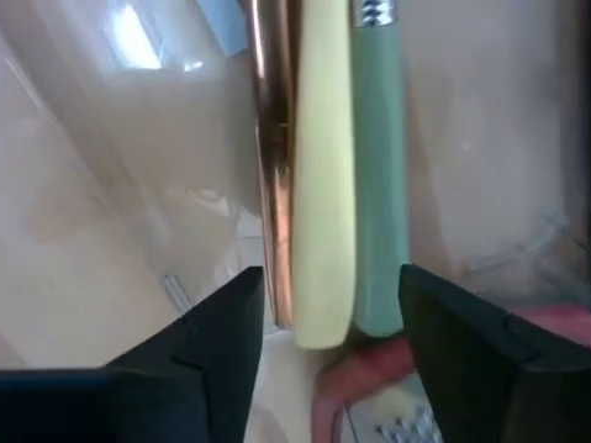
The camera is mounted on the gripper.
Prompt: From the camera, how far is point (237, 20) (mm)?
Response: 105 millimetres

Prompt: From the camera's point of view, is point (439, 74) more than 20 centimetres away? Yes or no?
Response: no

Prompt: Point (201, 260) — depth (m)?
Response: 0.14 metres

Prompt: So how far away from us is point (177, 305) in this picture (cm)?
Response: 15 centimetres

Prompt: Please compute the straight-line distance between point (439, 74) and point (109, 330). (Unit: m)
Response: 0.14 metres

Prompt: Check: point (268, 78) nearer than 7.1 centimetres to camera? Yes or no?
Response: no

